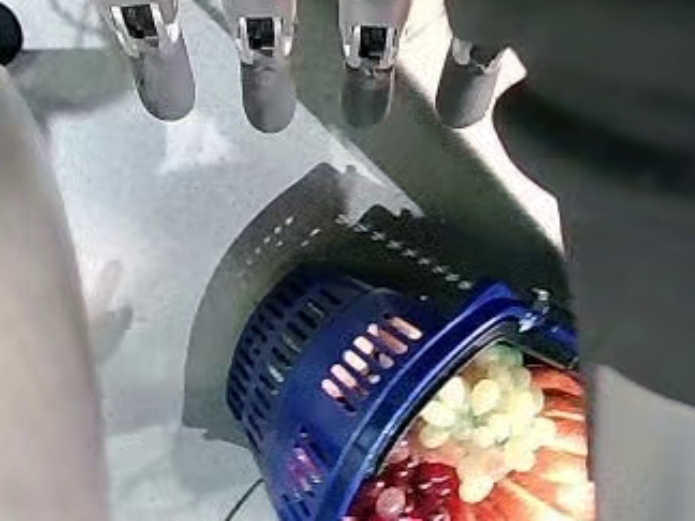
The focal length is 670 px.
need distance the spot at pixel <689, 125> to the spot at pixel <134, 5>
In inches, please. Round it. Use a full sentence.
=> The spot at pixel <689, 125> and the spot at pixel <134, 5> are 5 inches apart.
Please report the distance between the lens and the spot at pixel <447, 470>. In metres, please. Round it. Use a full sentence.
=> The camera sees the spot at pixel <447, 470> at a depth of 0.62 metres.
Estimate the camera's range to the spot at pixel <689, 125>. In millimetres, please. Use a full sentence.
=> The distance between the lens and the spot at pixel <689, 125> is 49 millimetres.
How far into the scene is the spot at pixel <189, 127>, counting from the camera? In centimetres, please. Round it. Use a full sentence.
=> From where the picture was taken, the spot at pixel <189, 127> is about 67 centimetres away.
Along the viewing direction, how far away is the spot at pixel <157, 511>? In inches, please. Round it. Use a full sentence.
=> The z-distance from the camera to the spot at pixel <157, 511> is 32 inches.
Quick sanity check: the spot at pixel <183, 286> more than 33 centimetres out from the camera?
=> Yes
